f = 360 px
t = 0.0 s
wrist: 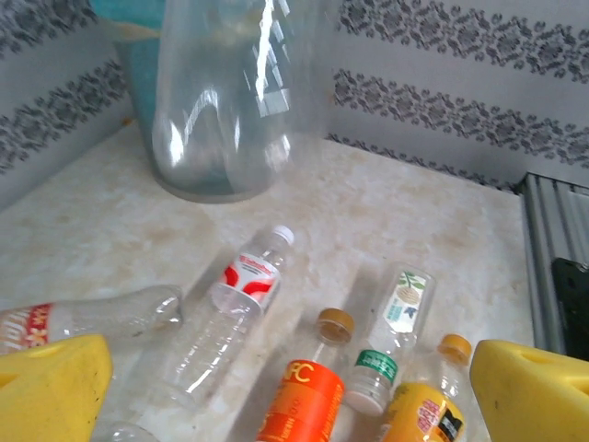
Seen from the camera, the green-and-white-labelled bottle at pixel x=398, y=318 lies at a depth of 36.5 cm.
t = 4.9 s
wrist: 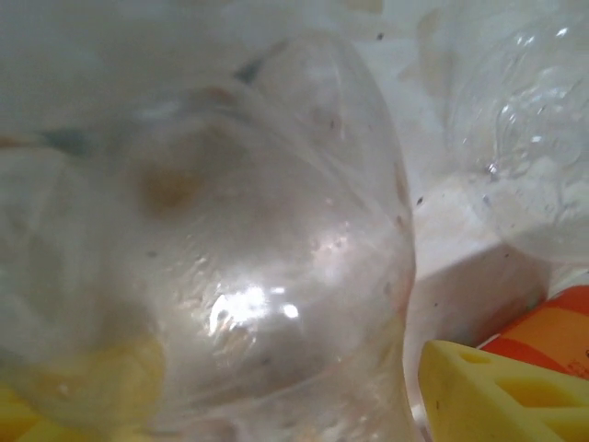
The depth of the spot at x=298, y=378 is 12.0 cm.
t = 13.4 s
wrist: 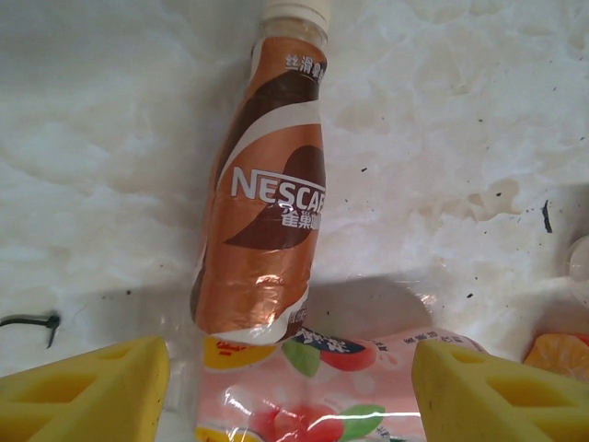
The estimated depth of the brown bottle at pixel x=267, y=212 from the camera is 15.1 cm.
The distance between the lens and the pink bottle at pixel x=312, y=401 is 17.0 cm.
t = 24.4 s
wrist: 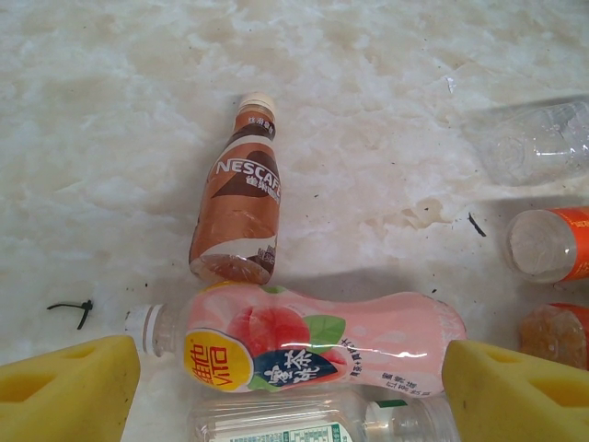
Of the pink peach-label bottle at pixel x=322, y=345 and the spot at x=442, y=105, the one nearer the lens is the pink peach-label bottle at pixel x=322, y=345.
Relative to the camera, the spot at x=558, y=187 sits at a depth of 35.0 cm.
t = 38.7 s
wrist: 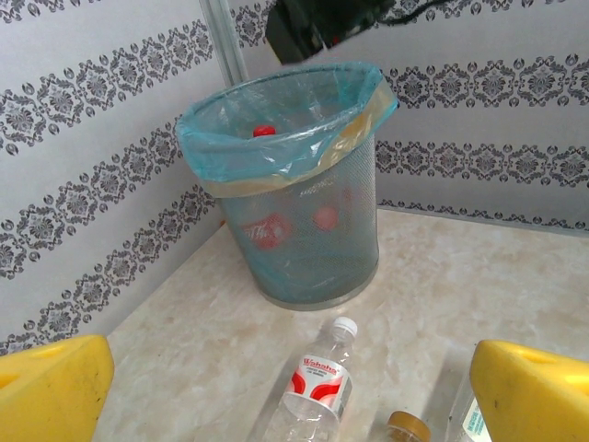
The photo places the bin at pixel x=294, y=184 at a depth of 39.5 cm.
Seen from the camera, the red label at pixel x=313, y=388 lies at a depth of 37.4 cm.
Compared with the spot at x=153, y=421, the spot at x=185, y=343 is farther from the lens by 9.1 cm.
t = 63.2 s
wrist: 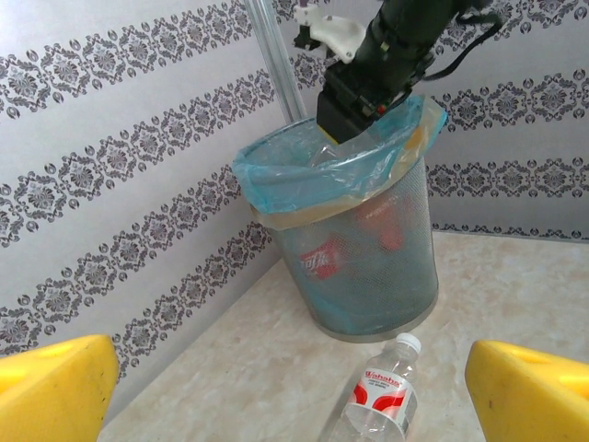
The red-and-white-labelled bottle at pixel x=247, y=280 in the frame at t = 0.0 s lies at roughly 37.8 cm from the camera.
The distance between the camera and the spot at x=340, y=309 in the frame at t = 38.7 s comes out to 52.6 cm.
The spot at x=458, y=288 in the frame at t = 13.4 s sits 25.3 cm from the camera.
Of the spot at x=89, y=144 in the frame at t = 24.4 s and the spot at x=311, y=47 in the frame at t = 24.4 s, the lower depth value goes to the spot at x=89, y=144 in the frame at t = 24.4 s.
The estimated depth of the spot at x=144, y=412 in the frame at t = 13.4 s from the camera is 8.0 cm.
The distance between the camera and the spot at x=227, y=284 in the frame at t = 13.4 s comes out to 15.4 cm.
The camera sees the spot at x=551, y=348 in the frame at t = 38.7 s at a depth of 41.1 cm.
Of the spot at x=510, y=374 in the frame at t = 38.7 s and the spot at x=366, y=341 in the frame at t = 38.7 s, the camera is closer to the spot at x=510, y=374 in the frame at t = 38.7 s.
